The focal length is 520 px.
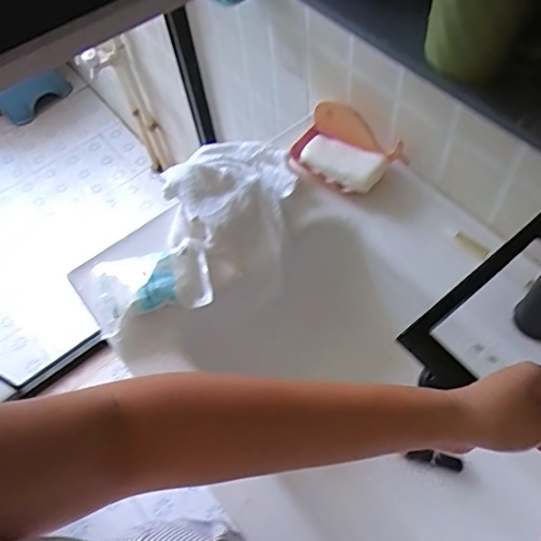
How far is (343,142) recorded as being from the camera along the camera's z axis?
0.729 m

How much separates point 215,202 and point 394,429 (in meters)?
0.420

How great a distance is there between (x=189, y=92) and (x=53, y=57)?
36.95 inches

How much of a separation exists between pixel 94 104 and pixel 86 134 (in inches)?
6.10

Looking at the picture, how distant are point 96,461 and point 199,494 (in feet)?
0.809

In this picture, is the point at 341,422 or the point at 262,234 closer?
the point at 341,422

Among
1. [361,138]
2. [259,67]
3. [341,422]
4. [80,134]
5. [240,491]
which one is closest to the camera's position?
[341,422]

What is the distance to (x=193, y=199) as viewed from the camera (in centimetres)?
69.5

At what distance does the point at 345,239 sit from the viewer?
0.709 metres

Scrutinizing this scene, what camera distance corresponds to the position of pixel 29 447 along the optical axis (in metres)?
0.256

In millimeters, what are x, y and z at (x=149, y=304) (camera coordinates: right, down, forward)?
(-152, 43, 648)

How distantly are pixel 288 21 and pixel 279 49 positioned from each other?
0.258 ft

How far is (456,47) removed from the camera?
0.441 m

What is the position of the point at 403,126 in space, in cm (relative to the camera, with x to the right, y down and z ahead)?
(17.3, -18.8, 67.2)

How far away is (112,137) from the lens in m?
2.056

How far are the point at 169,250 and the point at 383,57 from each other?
1.191 ft

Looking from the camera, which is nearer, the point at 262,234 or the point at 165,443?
the point at 165,443

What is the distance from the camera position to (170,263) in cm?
65.6

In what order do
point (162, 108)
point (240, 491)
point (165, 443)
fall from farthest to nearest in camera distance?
1. point (162, 108)
2. point (240, 491)
3. point (165, 443)

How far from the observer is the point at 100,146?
2.050 metres

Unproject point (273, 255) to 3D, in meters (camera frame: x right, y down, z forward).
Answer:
(0.004, -0.021, 0.706)

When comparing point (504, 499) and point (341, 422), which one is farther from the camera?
point (504, 499)

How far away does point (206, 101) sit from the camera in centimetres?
119.1
